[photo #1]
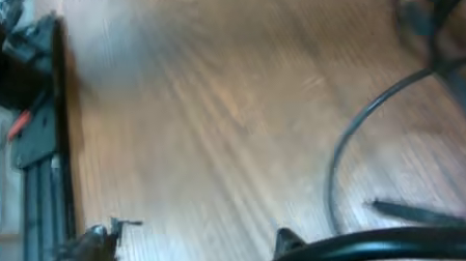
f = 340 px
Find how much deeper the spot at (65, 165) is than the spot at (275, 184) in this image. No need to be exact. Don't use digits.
Eight centimetres.
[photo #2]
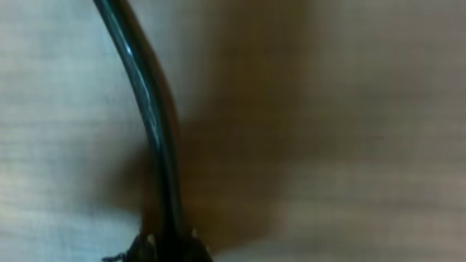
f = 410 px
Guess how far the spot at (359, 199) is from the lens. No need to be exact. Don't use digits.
Ten centimetres.
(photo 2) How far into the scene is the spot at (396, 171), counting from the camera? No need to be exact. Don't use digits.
Ten centimetres.
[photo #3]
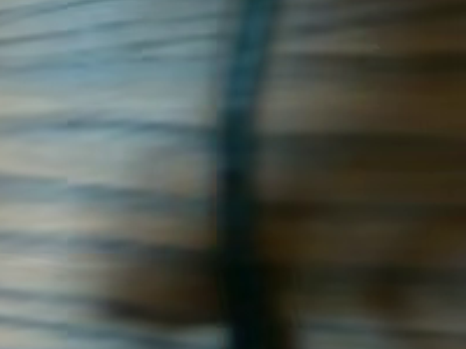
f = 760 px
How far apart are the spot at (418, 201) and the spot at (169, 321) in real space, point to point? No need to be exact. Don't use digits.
Four centimetres.
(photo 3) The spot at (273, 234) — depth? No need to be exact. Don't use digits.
Eleven centimetres.
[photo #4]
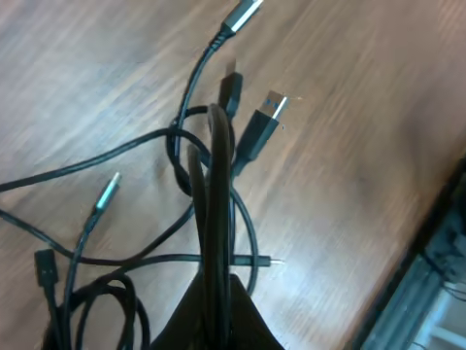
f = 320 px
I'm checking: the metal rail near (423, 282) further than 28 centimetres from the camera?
Yes.
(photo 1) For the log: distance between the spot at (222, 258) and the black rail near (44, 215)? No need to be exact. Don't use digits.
Twenty centimetres.
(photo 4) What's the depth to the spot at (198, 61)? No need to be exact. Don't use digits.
Thirty-one centimetres.
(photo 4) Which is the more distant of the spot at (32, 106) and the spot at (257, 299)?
The spot at (257, 299).
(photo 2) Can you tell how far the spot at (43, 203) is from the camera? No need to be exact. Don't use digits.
Nine centimetres.
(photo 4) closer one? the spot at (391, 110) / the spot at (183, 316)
The spot at (183, 316).
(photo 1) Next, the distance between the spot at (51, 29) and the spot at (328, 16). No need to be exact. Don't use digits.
Thirty-eight centimetres.
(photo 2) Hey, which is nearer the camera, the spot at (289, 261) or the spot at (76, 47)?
The spot at (76, 47).
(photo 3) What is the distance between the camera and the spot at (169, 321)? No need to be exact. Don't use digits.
Eleven centimetres.
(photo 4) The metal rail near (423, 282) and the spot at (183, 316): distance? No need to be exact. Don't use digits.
Forty centimetres.
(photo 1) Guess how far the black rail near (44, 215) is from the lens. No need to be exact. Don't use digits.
Thirty-four centimetres.
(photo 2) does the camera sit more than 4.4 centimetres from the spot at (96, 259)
Yes.
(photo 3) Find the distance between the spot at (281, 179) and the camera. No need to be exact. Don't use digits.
Eleven centimetres.
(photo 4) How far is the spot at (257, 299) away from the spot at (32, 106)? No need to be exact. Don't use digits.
Twenty-seven centimetres.
